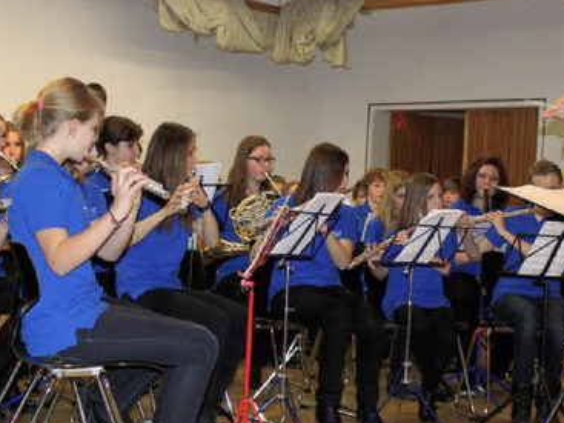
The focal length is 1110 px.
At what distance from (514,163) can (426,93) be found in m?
1.24

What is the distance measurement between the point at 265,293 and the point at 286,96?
23.6 feet

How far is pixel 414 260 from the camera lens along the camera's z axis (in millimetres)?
5593

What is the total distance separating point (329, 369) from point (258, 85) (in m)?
7.41

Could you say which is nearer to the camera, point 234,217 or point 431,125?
point 234,217

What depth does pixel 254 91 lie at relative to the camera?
41.0 feet

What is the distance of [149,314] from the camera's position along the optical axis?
3.80 m

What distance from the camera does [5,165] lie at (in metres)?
5.74

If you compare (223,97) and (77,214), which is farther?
(223,97)

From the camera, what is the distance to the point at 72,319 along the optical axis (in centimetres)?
354

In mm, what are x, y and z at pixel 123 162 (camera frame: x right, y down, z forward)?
(-730, -227, 5086)

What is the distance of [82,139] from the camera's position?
3655 millimetres

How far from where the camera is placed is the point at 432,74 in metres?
12.3

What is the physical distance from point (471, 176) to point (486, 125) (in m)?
5.28

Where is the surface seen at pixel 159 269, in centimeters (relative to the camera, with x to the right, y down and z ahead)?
(-55, 26, 492)

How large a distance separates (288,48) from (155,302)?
287 inches

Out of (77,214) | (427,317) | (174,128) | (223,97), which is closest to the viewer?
(77,214)

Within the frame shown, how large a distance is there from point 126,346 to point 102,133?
1813 millimetres

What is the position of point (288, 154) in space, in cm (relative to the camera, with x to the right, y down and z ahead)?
(7, -66, 1282)

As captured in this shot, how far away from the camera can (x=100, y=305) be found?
3641mm

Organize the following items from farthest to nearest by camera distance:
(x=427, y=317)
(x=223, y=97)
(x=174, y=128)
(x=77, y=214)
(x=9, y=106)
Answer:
(x=223, y=97), (x=9, y=106), (x=427, y=317), (x=174, y=128), (x=77, y=214)

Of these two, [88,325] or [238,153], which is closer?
[88,325]

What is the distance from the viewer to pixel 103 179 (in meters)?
5.17
